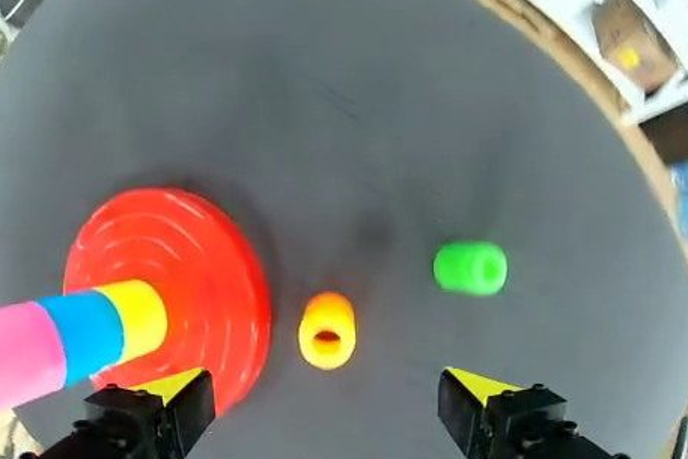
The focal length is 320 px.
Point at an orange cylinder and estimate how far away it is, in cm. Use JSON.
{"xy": [328, 325], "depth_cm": 14.9}
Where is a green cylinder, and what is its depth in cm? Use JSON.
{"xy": [471, 268], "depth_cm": 15.1}
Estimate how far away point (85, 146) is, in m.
0.20
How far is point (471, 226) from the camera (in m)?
0.20
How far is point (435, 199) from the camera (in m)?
0.20
